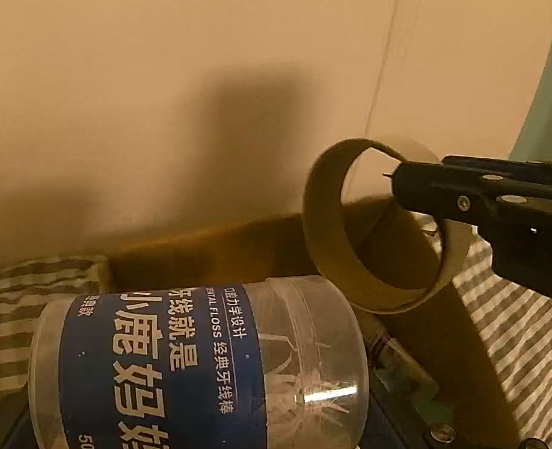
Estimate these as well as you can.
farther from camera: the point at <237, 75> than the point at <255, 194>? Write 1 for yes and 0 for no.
0
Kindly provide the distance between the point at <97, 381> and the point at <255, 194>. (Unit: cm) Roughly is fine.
approx 26 cm
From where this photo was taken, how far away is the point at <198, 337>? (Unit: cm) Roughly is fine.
Looks like 9 cm.
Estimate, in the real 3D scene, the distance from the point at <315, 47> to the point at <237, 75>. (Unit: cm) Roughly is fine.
About 6 cm.
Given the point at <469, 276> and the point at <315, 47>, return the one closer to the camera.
The point at <315, 47>, by the look of it.
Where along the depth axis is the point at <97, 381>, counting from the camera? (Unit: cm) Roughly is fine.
7 cm from the camera.
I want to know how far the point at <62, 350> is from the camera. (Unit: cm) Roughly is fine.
Estimated at 7 cm.
